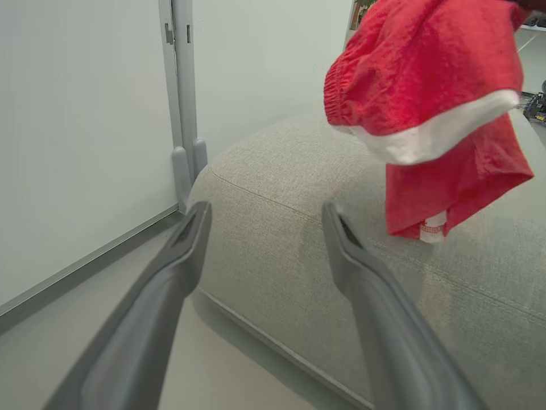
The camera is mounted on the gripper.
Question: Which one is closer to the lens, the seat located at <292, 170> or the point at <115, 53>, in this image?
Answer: seat located at <292, 170>

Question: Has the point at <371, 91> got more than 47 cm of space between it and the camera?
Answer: Nope

